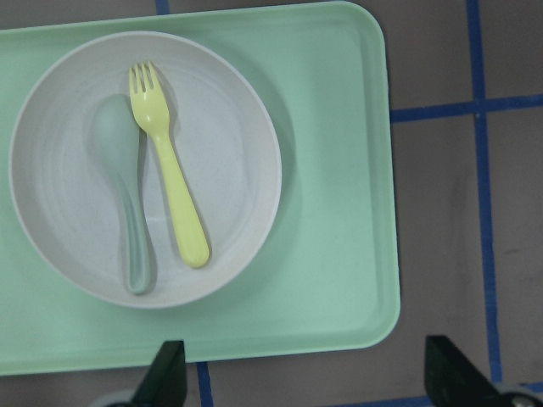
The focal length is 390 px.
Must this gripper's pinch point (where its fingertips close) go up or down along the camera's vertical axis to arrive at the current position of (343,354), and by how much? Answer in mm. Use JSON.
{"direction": "down", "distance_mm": 62}

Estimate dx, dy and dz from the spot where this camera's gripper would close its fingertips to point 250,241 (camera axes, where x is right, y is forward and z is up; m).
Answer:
(-0.028, 0.133, 0.031)

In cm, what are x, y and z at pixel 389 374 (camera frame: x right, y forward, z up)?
(9.3, 31.4, -13.6)

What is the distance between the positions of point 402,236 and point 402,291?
4.4 centimetres

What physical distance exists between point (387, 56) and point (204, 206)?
176mm

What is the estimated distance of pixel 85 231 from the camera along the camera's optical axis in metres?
0.296

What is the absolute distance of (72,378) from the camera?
313 millimetres

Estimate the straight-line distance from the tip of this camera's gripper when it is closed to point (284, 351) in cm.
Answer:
15.7

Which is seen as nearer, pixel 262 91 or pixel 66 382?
pixel 262 91

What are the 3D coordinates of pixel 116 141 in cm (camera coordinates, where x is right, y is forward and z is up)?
(-11.0, 27.9, 4.5)

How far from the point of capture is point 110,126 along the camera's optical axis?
27.8cm

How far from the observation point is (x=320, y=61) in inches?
11.43

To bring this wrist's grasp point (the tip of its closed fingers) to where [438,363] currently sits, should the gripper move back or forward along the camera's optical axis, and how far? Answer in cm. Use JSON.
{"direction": "back", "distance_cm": 2.7}

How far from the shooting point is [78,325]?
306 millimetres

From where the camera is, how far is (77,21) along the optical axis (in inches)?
11.34

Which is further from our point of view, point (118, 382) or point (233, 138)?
point (118, 382)

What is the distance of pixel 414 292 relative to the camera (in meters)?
0.308

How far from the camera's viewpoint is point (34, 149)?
28.0cm

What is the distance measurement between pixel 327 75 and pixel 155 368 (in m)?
0.236

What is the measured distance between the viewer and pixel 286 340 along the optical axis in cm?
30.9

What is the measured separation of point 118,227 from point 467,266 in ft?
0.885

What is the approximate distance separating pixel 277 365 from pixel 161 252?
0.129 m

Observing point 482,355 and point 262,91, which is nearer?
point 262,91

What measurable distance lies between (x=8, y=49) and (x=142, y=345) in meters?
0.243

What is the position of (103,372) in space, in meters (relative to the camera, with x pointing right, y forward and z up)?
(-0.135, 0.313, -0.134)
